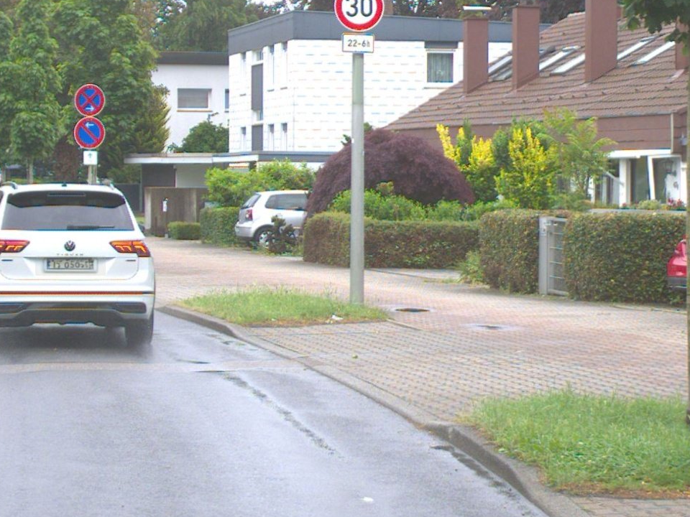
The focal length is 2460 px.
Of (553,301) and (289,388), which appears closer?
(289,388)

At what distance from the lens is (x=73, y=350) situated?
23606 millimetres

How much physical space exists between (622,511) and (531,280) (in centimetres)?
2309

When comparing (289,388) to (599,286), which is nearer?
(289,388)

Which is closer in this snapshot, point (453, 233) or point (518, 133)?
point (453, 233)

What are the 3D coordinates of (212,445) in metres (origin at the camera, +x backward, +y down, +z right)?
(-15.29, 1.16, -0.82)

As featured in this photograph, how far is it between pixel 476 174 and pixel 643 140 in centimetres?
733

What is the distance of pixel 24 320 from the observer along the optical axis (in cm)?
2387

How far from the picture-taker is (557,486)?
42.5 feet

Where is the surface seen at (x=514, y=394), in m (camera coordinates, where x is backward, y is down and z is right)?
(-18.79, 1.03, 1.30)

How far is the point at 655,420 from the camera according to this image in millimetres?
15747

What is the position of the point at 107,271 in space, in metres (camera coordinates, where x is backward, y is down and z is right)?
(-23.92, 0.13, -2.30)

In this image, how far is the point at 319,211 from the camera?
5831cm

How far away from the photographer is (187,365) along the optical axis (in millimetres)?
21982

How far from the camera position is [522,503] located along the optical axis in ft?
42.4

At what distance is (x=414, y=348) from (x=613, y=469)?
10.3m

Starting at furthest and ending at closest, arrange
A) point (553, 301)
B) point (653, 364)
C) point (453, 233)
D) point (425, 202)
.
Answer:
point (425, 202)
point (453, 233)
point (553, 301)
point (653, 364)

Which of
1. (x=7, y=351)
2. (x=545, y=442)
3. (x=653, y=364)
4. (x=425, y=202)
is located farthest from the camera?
(x=425, y=202)

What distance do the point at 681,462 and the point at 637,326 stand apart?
13.3 metres

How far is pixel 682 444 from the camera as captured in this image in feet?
46.0

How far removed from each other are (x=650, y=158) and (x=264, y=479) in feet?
117

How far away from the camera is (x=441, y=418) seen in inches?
670

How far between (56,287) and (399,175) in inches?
1230
